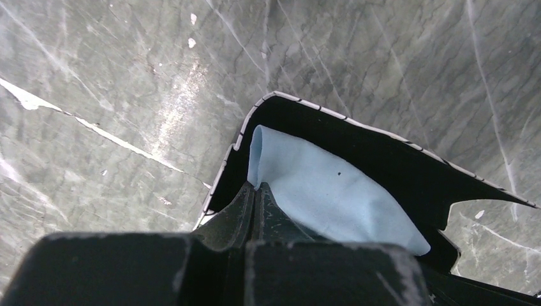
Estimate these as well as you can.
Edge to edge, the light blue cloth spans 0.05 m.
The estimated depth of the light blue cloth from the camera is 0.17 m.
